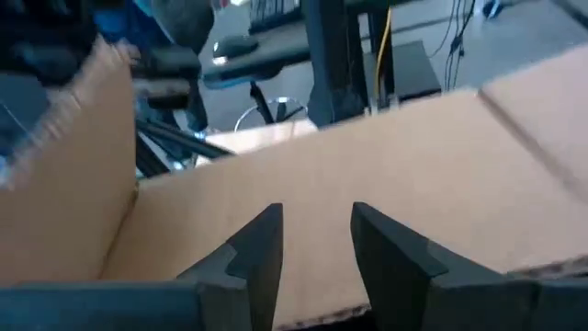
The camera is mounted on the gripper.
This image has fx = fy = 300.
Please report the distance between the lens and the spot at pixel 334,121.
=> 16.1 in.
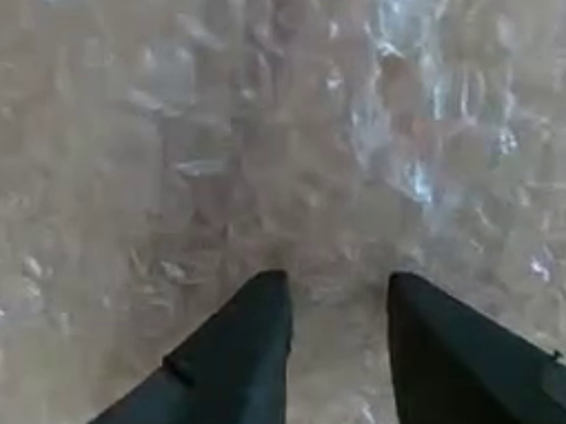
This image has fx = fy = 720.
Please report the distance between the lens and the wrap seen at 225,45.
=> 3.9 in.
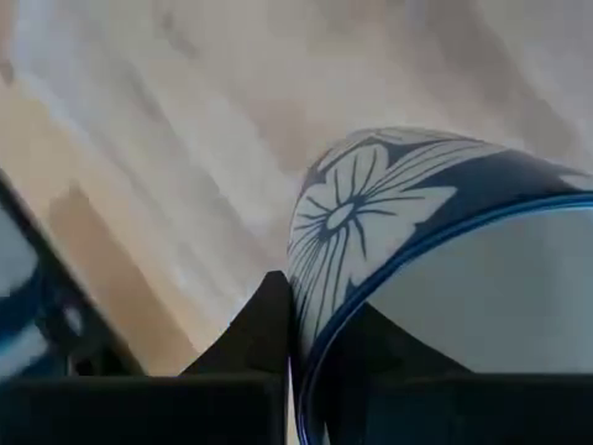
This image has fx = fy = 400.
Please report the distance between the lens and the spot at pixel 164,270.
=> 10.9 in.
